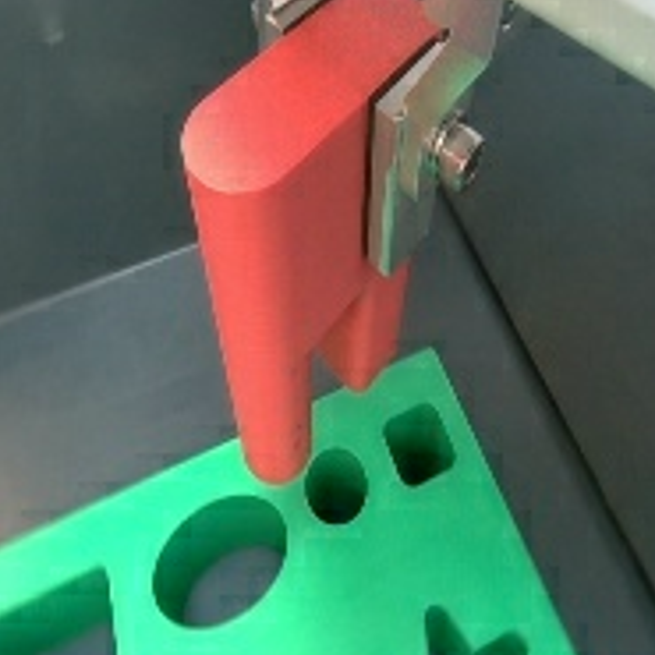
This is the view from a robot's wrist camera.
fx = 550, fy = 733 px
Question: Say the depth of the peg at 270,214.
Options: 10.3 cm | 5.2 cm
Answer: 10.3 cm

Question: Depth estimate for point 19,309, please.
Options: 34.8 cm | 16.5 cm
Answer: 34.8 cm

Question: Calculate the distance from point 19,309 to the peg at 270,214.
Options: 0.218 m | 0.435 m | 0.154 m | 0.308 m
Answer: 0.308 m

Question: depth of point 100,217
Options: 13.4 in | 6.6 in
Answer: 13.4 in

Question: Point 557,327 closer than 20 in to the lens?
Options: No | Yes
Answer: Yes

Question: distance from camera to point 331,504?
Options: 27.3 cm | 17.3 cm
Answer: 27.3 cm

